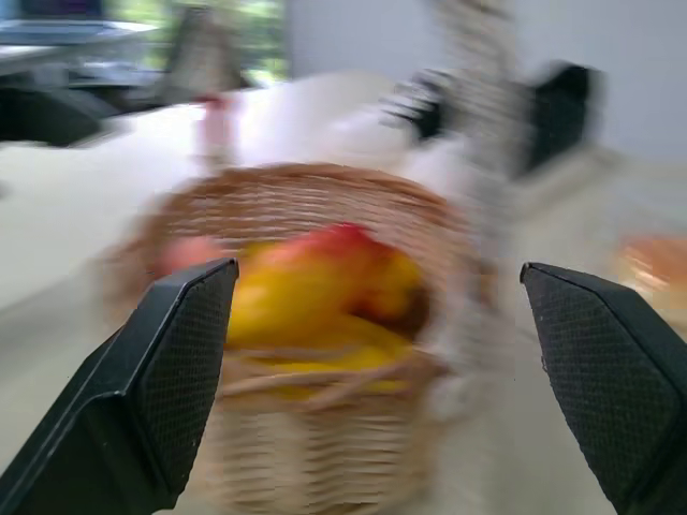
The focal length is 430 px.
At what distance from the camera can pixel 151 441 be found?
61 mm

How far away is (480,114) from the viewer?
0.111 metres

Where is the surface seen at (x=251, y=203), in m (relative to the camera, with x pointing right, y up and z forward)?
(-0.058, 0.036, 0.287)

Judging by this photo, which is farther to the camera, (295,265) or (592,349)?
(295,265)

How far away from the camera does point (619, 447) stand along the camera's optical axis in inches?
2.60

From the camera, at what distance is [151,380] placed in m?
0.061

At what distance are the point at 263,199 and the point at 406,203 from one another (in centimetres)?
9.6

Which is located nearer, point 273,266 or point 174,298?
point 174,298

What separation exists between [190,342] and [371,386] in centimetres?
7.9

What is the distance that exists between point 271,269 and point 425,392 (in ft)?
0.307

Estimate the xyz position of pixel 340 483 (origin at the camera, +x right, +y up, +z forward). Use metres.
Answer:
(0.001, -0.089, 0.165)

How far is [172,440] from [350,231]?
0.185 meters

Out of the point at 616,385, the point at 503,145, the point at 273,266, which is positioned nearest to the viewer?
the point at 616,385

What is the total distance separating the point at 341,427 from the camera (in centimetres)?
14.4

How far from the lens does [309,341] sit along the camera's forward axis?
20.3 centimetres

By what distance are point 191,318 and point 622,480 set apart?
74 millimetres

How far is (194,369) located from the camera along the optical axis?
75 millimetres

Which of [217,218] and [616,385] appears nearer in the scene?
[616,385]

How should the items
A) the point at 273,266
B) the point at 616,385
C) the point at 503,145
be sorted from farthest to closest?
1. the point at 273,266
2. the point at 503,145
3. the point at 616,385

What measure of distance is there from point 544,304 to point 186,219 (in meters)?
0.216

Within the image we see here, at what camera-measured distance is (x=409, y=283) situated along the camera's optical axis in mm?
268

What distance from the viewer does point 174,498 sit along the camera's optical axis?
0.067 m

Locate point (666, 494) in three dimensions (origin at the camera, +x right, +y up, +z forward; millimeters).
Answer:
(47, -34, 61)
